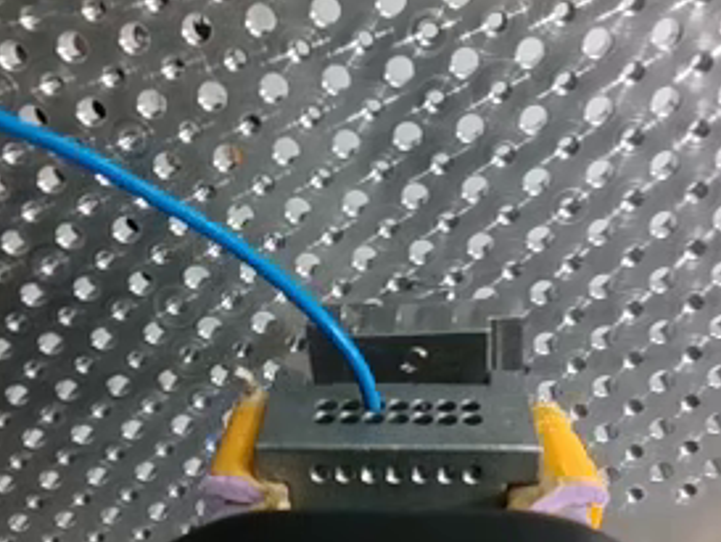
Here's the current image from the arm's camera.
Estimate the true distance between the surface at (381,130) and the surface at (349,210).
(A) 2.9 cm
(B) 1.0 cm
(C) 1.7 cm
(D) 5.1 cm
(A) 2.9 cm
Estimate the true distance between the grey connector @ (394,426) and the surface at (165,162).
(A) 28.3 cm
(B) 17.9 cm
(B) 17.9 cm
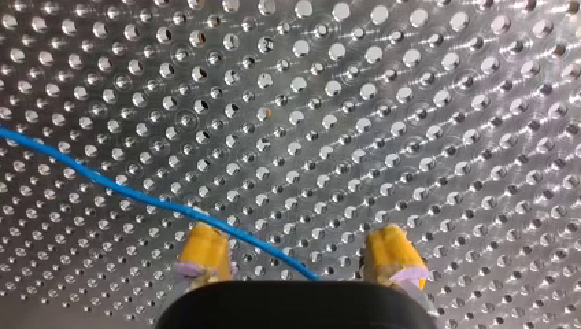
Estimate the true distance between the perforated metal table @ (411,103) and the surface at (314,18).
(A) 4.9 cm
(B) 7.1 cm
(C) 3.4 cm
(D) 2.3 cm
(B) 7.1 cm
Estimate the true distance between the surface at (325,276) and the surface at (96,18).
(A) 2.8 cm
(B) 5.6 cm
(C) 11.1 cm
(D) 22.2 cm
(D) 22.2 cm
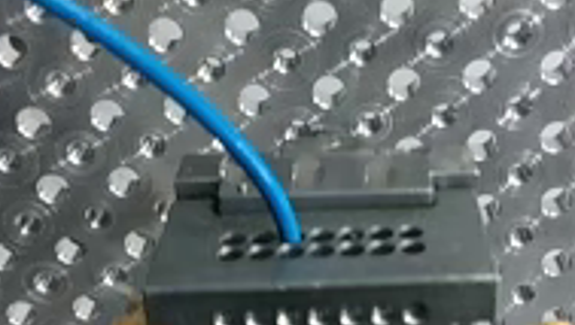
Estimate the true distance between the surface at (50,123) and the grey connector block @ (320,280).
(A) 16.4 cm
(B) 35.3 cm
(A) 16.4 cm
Estimate the true distance between the surface at (147,180) and the surface at (247,271).
(A) 30.3 cm
(B) 15.4 cm
(B) 15.4 cm
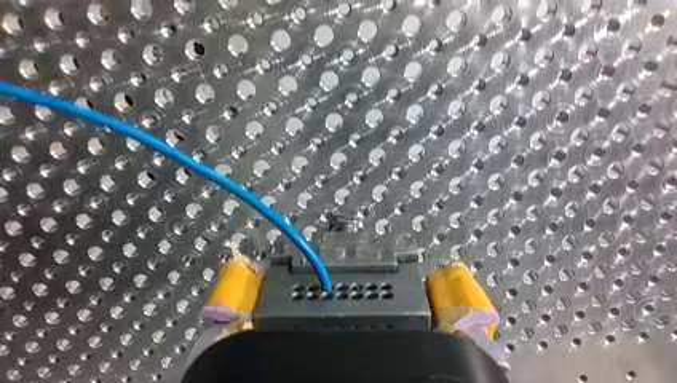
Estimate the true distance between the surface at (261,59) and the perforated table @ (518,120).
(A) 12.8 cm
(B) 24.5 cm
(A) 12.8 cm
Estimate the true distance between the dark grey connector @ (344,310) and the surface at (535,115).
(A) 16.9 cm
(B) 10.5 cm
(C) 4.1 cm
(D) 6.6 cm
(A) 16.9 cm
